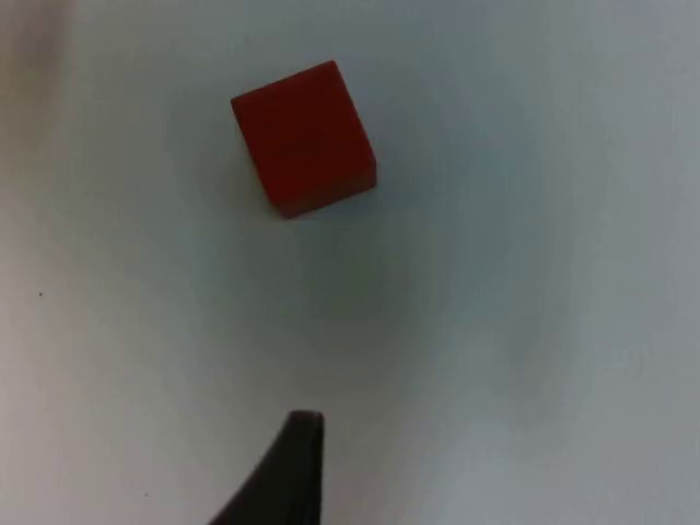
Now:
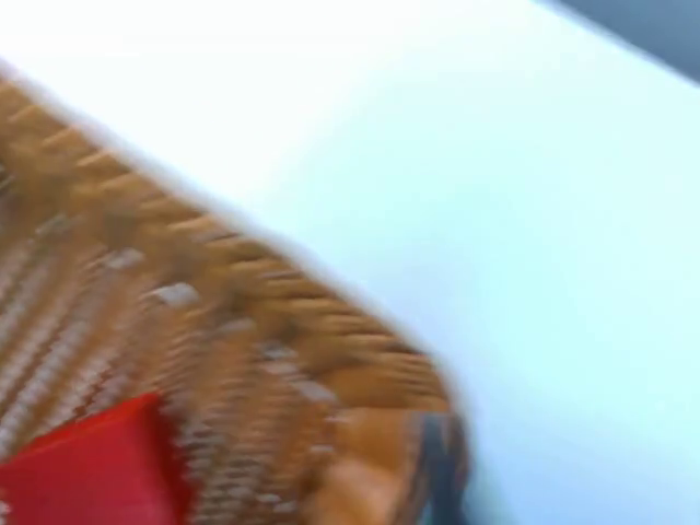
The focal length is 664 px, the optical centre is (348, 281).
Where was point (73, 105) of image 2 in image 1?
out of view
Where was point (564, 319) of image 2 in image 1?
out of view
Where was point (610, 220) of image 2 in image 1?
out of view
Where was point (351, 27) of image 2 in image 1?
out of view
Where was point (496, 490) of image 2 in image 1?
out of view
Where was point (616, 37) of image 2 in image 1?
out of view
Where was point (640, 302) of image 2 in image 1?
out of view
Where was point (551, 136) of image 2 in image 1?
out of view
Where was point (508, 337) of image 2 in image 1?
out of view
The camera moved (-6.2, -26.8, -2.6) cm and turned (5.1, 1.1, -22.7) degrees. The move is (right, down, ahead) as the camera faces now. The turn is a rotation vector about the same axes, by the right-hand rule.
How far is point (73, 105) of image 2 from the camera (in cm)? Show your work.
Match in image 1: out of view, so can't triangulate
Depth by eye ≈ 41.3 cm
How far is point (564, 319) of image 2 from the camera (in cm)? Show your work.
Match in image 1: out of view, so can't triangulate
Depth by eye ≈ 39.2 cm
